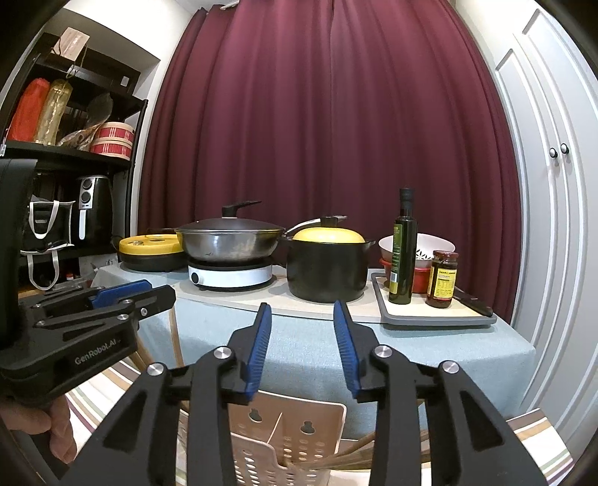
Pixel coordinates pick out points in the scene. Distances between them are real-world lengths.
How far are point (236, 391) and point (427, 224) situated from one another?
91.2 cm

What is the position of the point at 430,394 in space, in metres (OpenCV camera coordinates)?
(0.048, 0.053, 0.064)

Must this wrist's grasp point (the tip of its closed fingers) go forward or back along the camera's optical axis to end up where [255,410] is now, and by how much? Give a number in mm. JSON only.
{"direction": "forward", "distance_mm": 72}

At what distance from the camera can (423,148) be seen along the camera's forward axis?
0.752 m

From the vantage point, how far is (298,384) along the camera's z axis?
1.227ft

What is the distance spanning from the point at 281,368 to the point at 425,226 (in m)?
0.740

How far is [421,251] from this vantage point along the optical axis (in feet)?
2.238

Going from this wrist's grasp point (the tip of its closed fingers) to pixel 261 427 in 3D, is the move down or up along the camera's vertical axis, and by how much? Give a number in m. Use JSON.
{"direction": "down", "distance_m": 0.161}

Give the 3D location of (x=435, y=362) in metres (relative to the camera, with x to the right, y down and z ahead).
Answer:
(0.241, 0.197, 0.327)

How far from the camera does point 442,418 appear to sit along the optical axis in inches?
2.00

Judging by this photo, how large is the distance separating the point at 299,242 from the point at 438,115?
798 millimetres

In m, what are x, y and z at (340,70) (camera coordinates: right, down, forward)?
(0.168, -0.792, 0.758)

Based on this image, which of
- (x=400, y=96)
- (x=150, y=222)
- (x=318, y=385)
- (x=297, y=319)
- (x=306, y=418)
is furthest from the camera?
(x=150, y=222)

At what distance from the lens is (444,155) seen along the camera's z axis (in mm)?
723

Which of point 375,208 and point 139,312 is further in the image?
point 375,208

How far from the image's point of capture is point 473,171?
0.666 meters

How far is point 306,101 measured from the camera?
34.05 inches

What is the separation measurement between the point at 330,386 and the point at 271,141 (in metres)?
0.916

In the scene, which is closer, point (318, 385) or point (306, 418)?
point (306, 418)

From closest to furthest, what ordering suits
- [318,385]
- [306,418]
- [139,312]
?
[139,312], [306,418], [318,385]

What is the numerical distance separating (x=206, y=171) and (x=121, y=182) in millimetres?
472

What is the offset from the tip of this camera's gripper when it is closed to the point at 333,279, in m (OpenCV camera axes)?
(0.071, 0.027, 0.401)

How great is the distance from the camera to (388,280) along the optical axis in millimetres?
641

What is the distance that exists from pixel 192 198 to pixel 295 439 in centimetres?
109.5

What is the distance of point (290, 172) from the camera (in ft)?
2.999

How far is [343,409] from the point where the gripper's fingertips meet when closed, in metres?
0.123

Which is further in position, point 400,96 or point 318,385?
point 400,96
